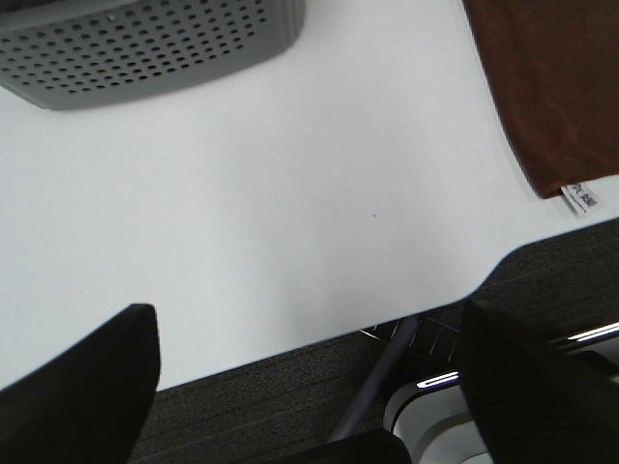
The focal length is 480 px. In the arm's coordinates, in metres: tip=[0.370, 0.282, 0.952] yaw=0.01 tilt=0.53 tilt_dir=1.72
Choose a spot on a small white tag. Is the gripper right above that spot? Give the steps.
Small white tag: pixel (583, 200)
Where the gripper would land: (325, 307)
Error right in the picture ~ 0.185 m
Error up in the picture ~ 0.080 m
Picture right, in the arm's axes = (cos(yaw), sin(yaw)) = (cos(0.01), sin(0.01)) = (1.000, 0.010)
Picture up, in the arm's axes = (-sin(yaw), cos(yaw)) = (-0.010, 1.000)
Move = error right * picture right + error up * picture up = 0.185 * (1.000, 0.010) + 0.080 * (-0.010, 1.000) = (0.184, 0.082) m
New position = tip + move = (0.370, 0.282) + (0.184, 0.082) = (0.554, 0.364) m
Length of the move = sqrt(0.184**2 + 0.082**2) = 0.201 m
Lined up (within 0.02 m)? 0.201 >= 0.02, so no
